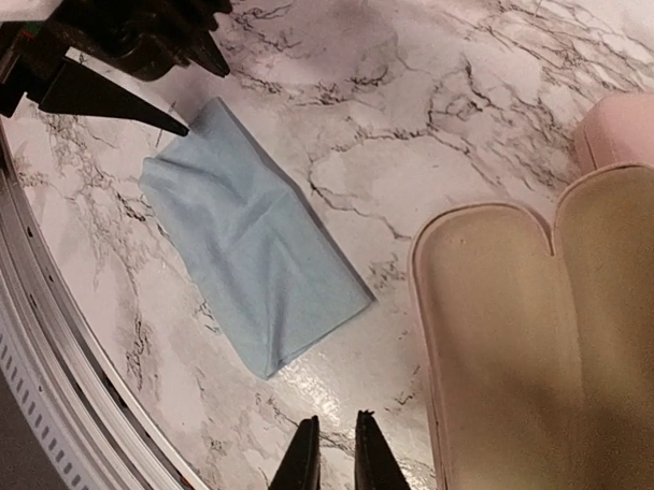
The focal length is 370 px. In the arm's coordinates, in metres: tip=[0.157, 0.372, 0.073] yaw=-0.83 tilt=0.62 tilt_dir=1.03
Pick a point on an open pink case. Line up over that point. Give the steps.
Open pink case: at (503, 345)
Spot straight below the gripper: (365, 384)
Offset right in the picture ~ 0.057 m
Offset up in the picture ~ 0.018 m
Picture right, in the arm's axes = (cos(yaw), sin(yaw)) = (cos(-0.83), sin(-0.83)) = (0.675, -0.738)
Picture up, in the arm's axes = (-sin(yaw), cos(yaw)) = (0.738, 0.675)
Move = offset right * picture right + offset up * picture up = 0.057 * (0.675, -0.738) + 0.018 * (0.738, 0.675) = (0.052, -0.030) m
Goal = tip + move = (0.157, 0.372) + (0.052, -0.030) = (0.209, 0.342) m
Length of the move = sqrt(0.052**2 + (-0.030)**2) = 0.060 m
Lined up before moving (within 0.02 m)? 0.060 >= 0.02, so no
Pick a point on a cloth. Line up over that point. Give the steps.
Cloth: at (251, 260)
Spot straight below the gripper: (365, 384)
Offset right in the picture ~ -0.053 m
Offset up in the picture ~ 0.056 m
Picture right, in the arm's axes = (cos(yaw), sin(yaw)) = (cos(-0.83), sin(-0.83)) = (0.675, -0.738)
Picture up, in the arm's axes = (-sin(yaw), cos(yaw)) = (0.738, 0.675)
Move = offset right * picture right + offset up * picture up = -0.053 * (0.675, -0.738) + 0.056 * (0.738, 0.675) = (0.006, 0.077) m
Goal = tip + move = (0.157, 0.372) + (0.006, 0.077) = (0.163, 0.449) m
Length of the move = sqrt(0.006**2 + 0.077**2) = 0.077 m
Lined up before moving (within 0.02 m)? 0.077 >= 0.02, so no
